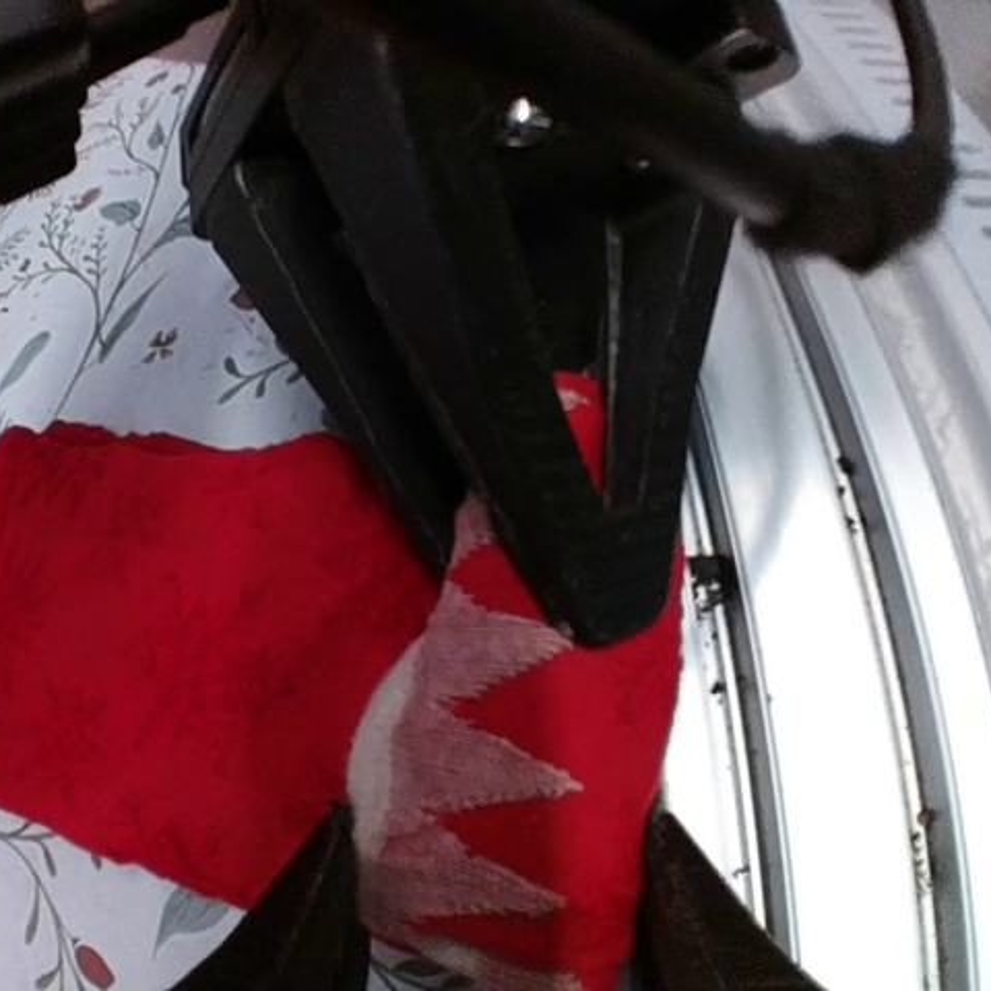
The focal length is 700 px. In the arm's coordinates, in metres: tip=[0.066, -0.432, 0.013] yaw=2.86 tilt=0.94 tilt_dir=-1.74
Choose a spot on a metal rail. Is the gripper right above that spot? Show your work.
Metal rail: pixel (919, 620)
Where the gripper would land: (499, 842)
Gap right in the picture ≈ 0.071 m
Gap up in the picture ≈ 0.030 m
Picture right, in the arm's axes = (cos(yaw), sin(yaw)) = (cos(2.86), sin(2.86)) = (-0.961, 0.278)
Picture up, in the arm's axes = (-sin(yaw), cos(yaw)) = (-0.278, -0.961)
Move = gap right * picture right + gap up * picture up = 0.071 * (-0.961, 0.278) + 0.030 * (-0.278, -0.961) = (-0.077, -0.009) m
Goal = tip + move = (0.066, -0.432) + (-0.077, -0.009) = (-0.011, -0.441) m
Length of the move = sqrt((-0.077)^2 + (-0.009)^2) = 0.078 m
Lined up (within 0.02 m)? 0.078 >= 0.02, so no
